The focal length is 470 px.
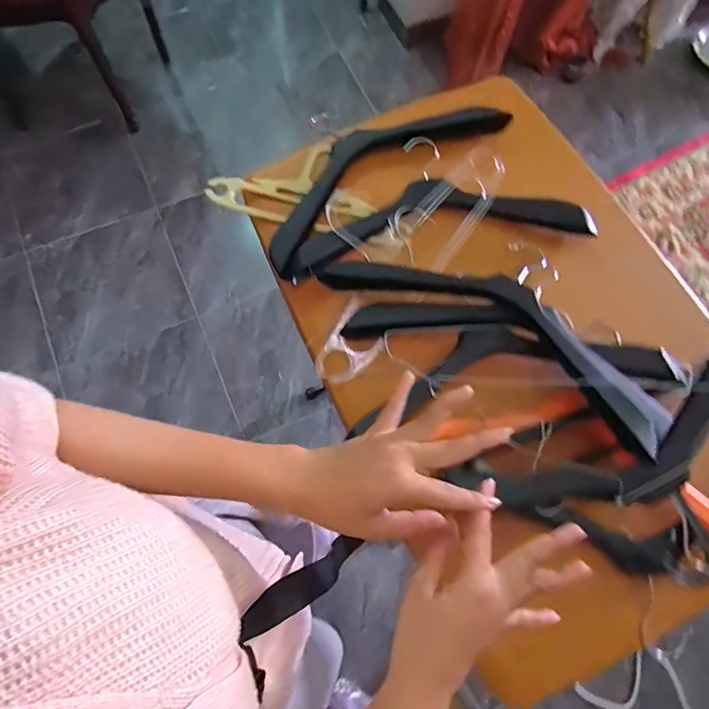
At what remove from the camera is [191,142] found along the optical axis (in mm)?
1643

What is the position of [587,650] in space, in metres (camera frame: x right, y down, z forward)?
(0.249, 0.316, 0.501)

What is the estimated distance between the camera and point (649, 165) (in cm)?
163.9

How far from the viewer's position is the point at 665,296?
0.633m

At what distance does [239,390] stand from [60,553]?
117.7 cm

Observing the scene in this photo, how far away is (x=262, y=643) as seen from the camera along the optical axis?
0.322m

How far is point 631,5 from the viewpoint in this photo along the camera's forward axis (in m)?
1.762

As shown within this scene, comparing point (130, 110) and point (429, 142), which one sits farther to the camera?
point (130, 110)

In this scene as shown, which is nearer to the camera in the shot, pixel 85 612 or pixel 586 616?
pixel 85 612

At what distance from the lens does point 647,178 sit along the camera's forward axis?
5.356ft

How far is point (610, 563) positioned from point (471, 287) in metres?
0.355

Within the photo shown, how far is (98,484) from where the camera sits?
0.727 feet

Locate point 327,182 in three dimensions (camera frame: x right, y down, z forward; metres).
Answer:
(-0.037, -0.239, 0.653)

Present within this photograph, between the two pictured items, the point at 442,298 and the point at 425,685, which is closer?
the point at 425,685

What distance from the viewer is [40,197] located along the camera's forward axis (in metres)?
1.462

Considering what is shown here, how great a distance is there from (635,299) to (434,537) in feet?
1.602

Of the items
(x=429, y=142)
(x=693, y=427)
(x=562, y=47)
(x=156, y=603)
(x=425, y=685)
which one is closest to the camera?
(x=156, y=603)

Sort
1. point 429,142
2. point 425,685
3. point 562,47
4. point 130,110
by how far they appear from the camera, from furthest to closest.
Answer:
1. point 562,47
2. point 130,110
3. point 429,142
4. point 425,685

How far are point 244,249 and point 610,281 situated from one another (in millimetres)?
1108

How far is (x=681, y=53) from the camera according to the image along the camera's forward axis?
1985 millimetres

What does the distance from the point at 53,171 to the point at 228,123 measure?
68.8cm

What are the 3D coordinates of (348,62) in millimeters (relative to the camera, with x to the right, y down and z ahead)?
(-23, -1126, 1814)

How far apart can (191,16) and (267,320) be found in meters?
1.492
